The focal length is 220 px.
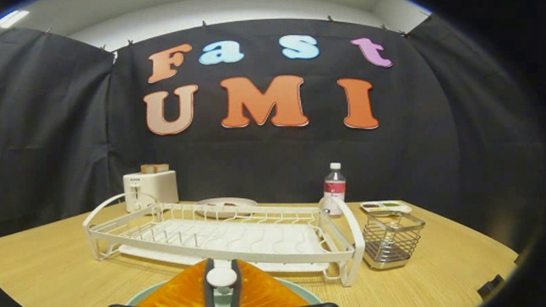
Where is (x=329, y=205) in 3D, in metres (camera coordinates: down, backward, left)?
(0.156, -0.592, -0.161)

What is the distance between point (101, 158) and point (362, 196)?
1.230 metres

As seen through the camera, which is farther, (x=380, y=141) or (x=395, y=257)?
(x=380, y=141)

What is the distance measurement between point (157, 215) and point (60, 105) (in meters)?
0.857

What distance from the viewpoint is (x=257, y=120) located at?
2.789 feet

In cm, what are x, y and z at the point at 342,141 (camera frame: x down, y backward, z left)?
(-5.6, -81.5, -26.5)

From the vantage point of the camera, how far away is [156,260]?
28.5 cm

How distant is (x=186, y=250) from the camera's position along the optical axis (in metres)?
0.242

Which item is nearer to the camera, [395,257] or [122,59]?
[395,257]

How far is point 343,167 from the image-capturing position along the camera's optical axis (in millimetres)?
808

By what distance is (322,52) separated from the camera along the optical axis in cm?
85.0

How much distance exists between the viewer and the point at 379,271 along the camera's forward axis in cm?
26.1

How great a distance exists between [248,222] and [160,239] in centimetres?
22.7

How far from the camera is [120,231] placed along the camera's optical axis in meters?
0.403

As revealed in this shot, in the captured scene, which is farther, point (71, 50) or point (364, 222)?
point (71, 50)

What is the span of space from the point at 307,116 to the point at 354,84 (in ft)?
0.859

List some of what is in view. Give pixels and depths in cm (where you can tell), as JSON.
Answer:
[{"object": "plate", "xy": [302, 291]}, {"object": "white toaster", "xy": [150, 188], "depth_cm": 58.8}, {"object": "white wire dish rack", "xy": [224, 237]}, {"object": "clear bottle", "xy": [334, 188]}, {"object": "spoon", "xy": [221, 277]}, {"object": "light wooden bench", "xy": [47, 271], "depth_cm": 15.6}]

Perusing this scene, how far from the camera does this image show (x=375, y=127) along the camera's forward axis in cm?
80.8
